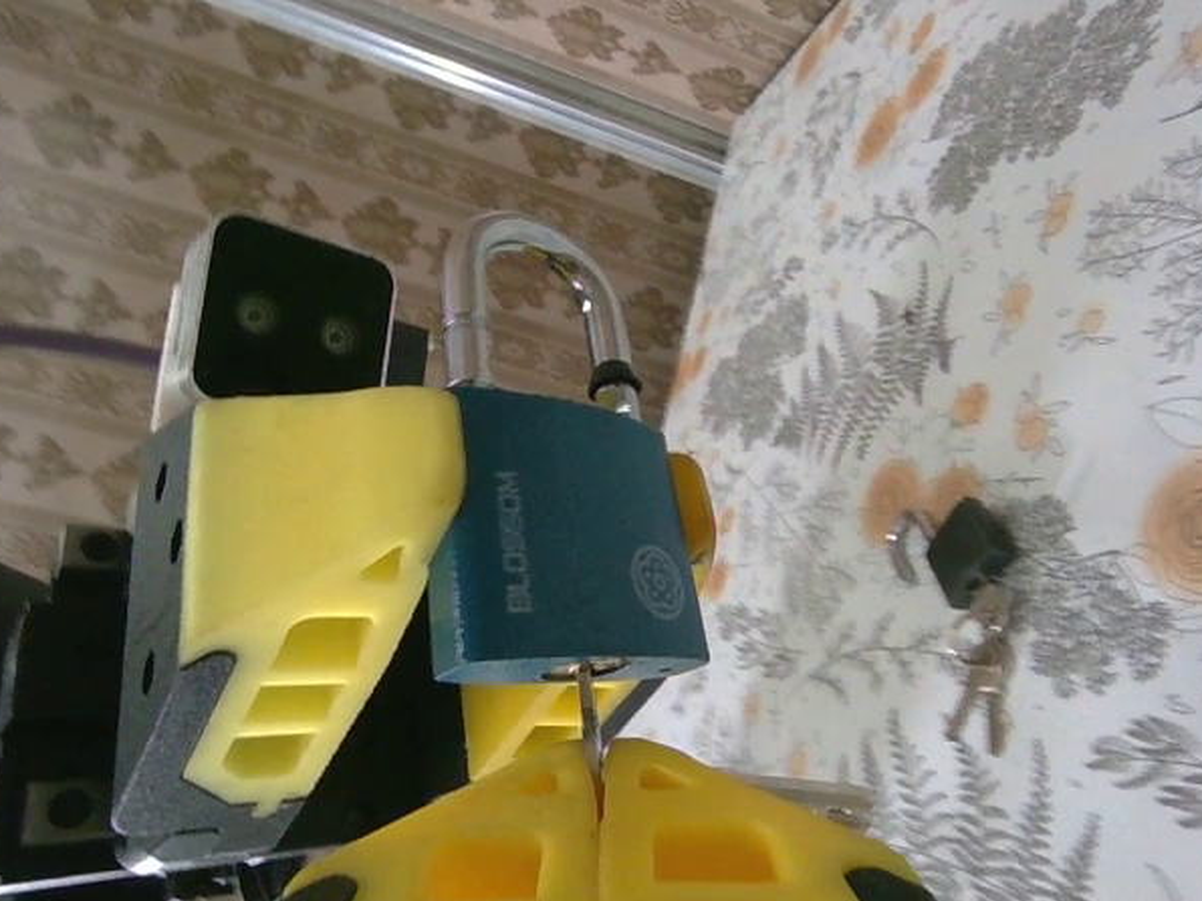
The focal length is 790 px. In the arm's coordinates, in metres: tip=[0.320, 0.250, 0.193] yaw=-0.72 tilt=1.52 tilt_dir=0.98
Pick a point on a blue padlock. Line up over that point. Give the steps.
Blue padlock: at (565, 547)
Spot straight below the gripper: right of the image
Error right in the image ≈ 0.021 m, ignoring height (the point only appears left of the landing spot because of the viewpoint)
Error up in the image ≈ 0.016 m
Image right, in the arm's axes = (cos(yaw), sin(yaw)) = (cos(-0.72), sin(-0.72)) = (0.752, -0.659)
Image up, in the arm's axes = (-sin(yaw), cos(yaw)) = (0.659, 0.752)
Move = error right × image right + error up × image up = 0.021 × (0.752, -0.659) + 0.016 × (0.659, 0.752) = (0.026, -0.002) m
New position = tip + move = (0.320, 0.250) + (0.026, -0.002) = (0.346, 0.248) m
Length of the move = √(0.026² + (-0.002)²) = 0.026 m
Already lined up (within 0.02 m)? 0.026 ≥ 0.02, so no
